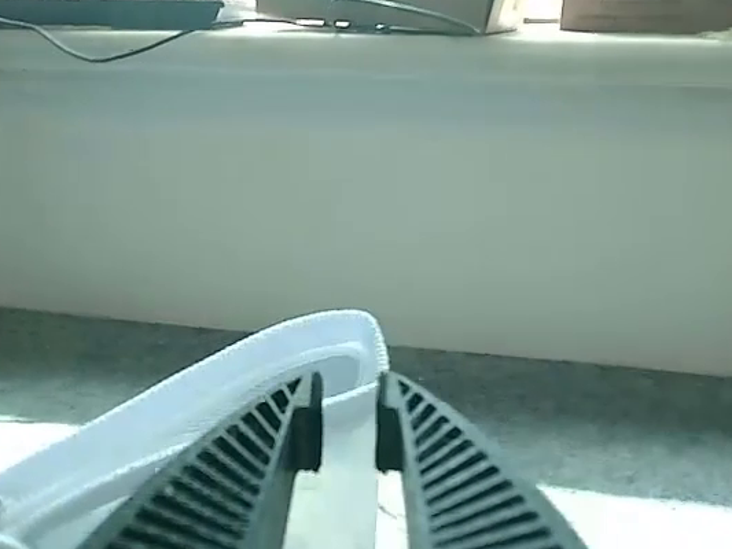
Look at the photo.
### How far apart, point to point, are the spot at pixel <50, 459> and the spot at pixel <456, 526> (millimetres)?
The distance is about 99 millimetres.

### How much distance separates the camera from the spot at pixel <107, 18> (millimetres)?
The spot at pixel <107, 18> sits about 457 millimetres away.

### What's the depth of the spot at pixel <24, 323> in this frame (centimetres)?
About 59.6 centimetres.

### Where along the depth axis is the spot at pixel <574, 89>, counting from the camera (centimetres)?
43.1 centimetres, roughly.

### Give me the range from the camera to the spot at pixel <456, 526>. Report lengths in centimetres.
Close to 8.4 centimetres.

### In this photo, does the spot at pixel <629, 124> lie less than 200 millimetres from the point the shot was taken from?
No

